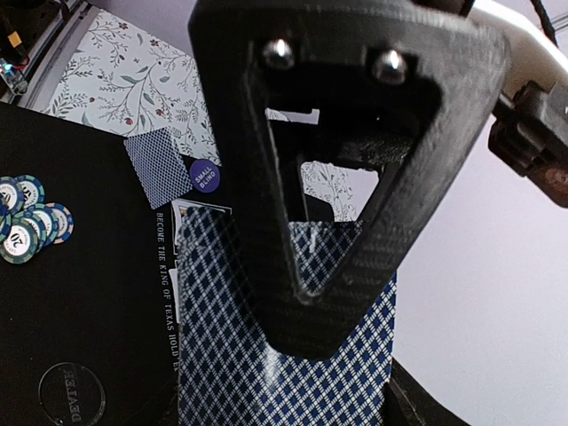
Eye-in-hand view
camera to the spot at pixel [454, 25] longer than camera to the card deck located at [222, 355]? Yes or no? No.
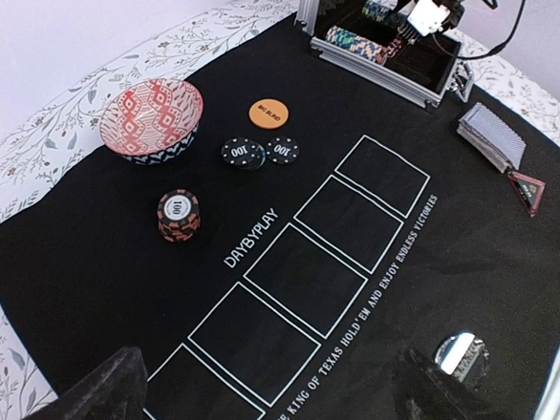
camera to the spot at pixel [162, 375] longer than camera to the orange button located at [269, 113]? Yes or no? No.
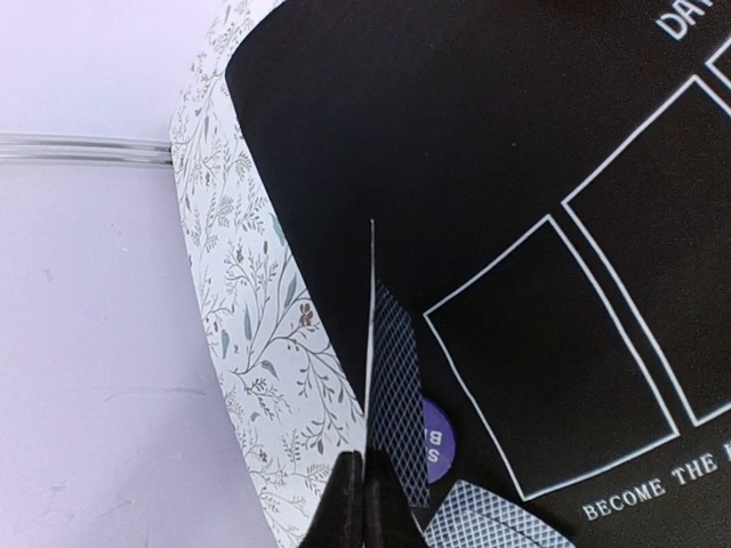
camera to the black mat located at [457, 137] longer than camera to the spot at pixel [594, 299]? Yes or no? Yes.
